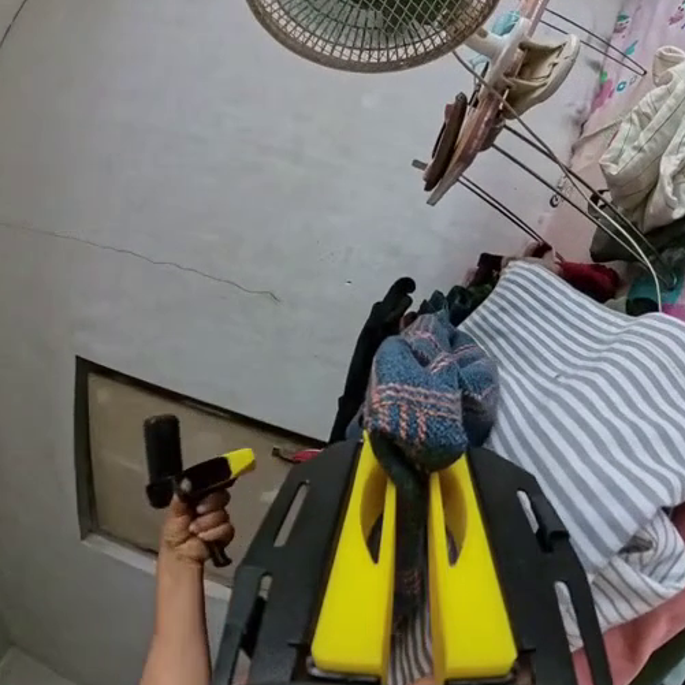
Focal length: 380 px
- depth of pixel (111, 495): 1.391 m
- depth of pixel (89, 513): 1.415 m
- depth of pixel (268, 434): 1.268 m
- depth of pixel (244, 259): 1.142 m
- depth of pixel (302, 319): 1.160 m
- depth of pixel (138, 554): 1.425 m
